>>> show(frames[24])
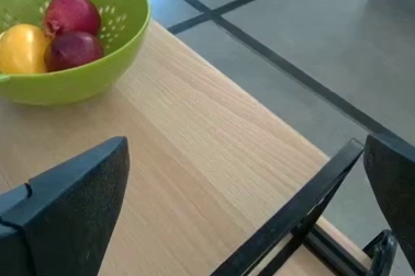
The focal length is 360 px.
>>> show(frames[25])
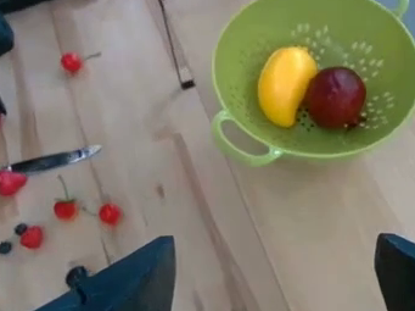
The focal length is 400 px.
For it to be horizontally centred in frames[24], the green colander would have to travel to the right.
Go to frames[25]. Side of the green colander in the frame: right.
